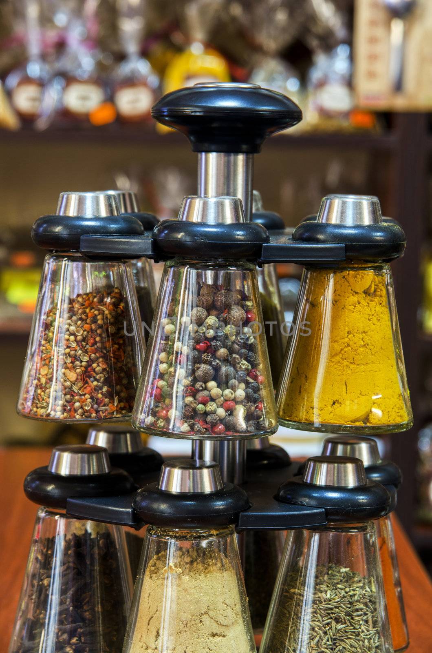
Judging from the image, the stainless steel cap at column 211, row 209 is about 0.028 m long.
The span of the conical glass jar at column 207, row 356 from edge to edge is 0.054 m.
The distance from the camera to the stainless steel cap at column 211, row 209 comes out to 0.561 m.
